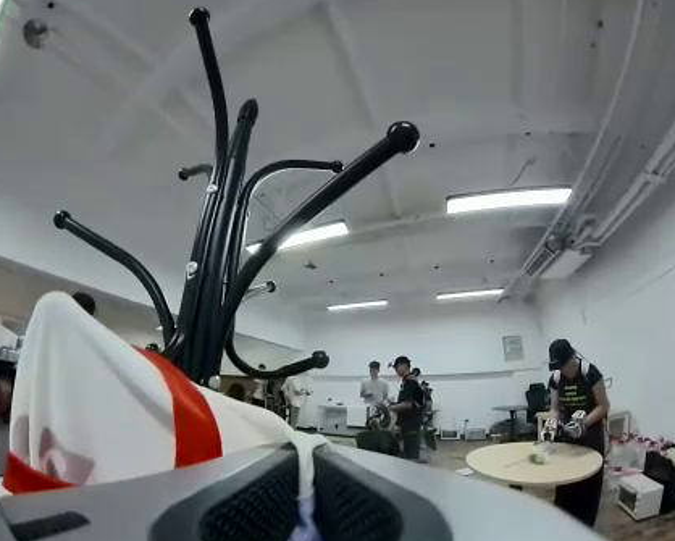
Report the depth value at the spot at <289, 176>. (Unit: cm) 287.9 cm or so.
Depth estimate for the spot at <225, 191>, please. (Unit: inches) About 9.9 in.
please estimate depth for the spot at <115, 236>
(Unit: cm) I'd estimate 231.9 cm.
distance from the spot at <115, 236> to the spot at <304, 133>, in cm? Somewhere around 247.8 cm.
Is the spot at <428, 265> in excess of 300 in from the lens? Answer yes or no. No
